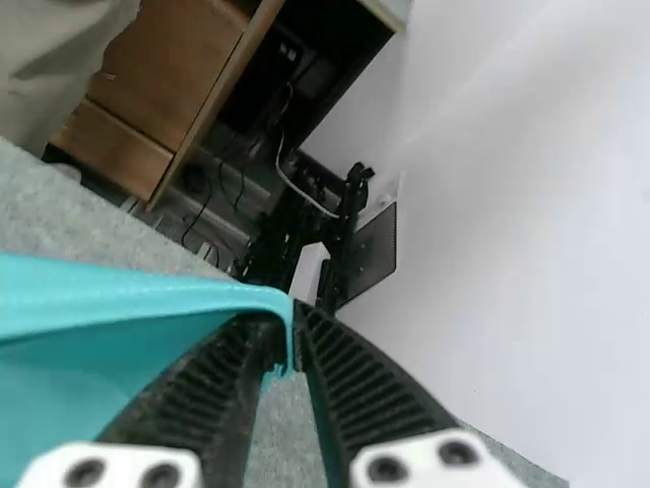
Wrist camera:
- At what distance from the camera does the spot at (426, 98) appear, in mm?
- Roughly 1109 mm
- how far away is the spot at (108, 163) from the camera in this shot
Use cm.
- Roughly 98.6 cm
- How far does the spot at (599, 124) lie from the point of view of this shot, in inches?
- Roughly 26.5 in
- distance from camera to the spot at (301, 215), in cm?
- Roughly 118.8 cm
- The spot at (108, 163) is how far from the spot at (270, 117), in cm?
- Roughly 42.1 cm
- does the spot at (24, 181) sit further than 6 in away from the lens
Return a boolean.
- True
